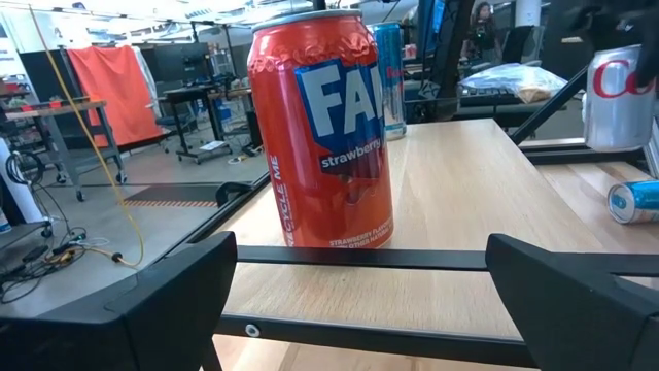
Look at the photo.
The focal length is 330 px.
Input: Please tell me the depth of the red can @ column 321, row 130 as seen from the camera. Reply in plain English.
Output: 17.6 centimetres or so.
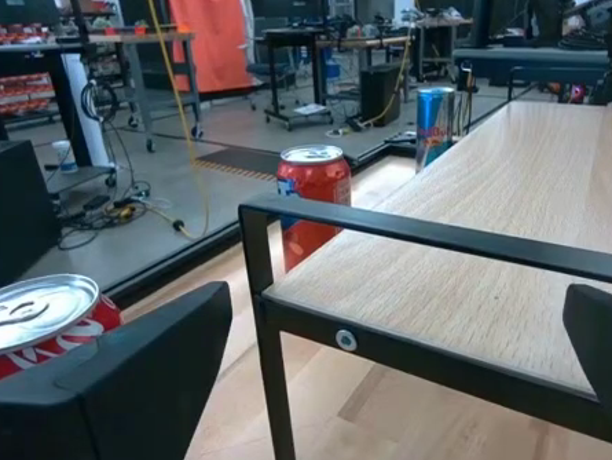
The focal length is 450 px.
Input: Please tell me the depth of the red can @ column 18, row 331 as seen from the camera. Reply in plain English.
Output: 17.6 centimetres or so.
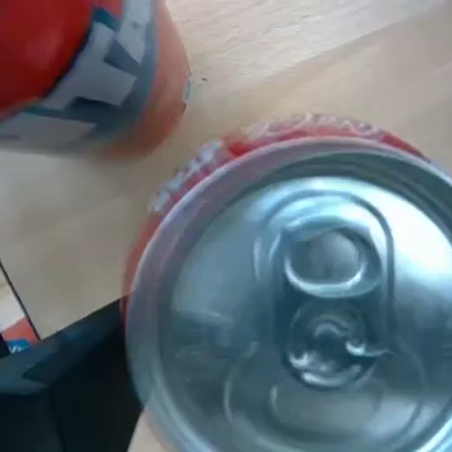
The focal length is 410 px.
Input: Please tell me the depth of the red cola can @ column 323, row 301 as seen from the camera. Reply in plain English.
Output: 7.0 centimetres or so.
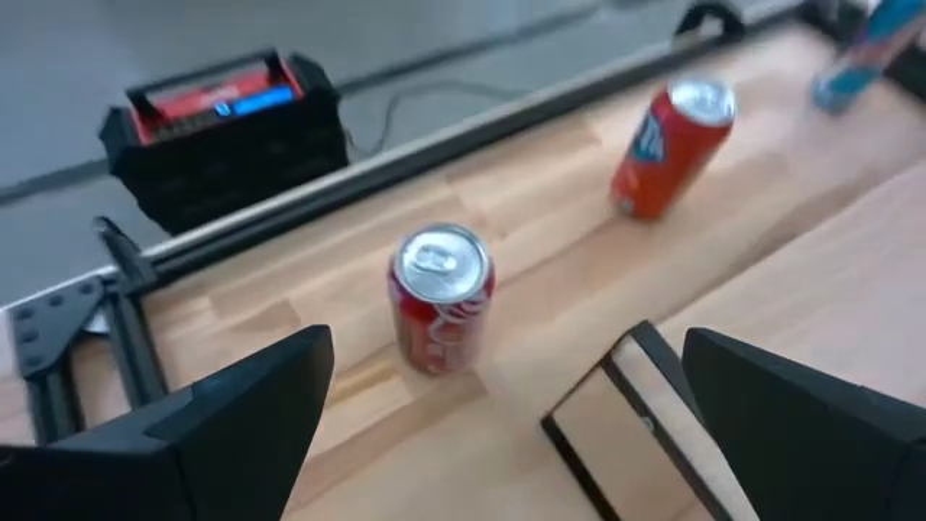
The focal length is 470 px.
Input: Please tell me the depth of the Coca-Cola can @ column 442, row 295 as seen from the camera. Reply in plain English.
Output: 25.7 centimetres or so.
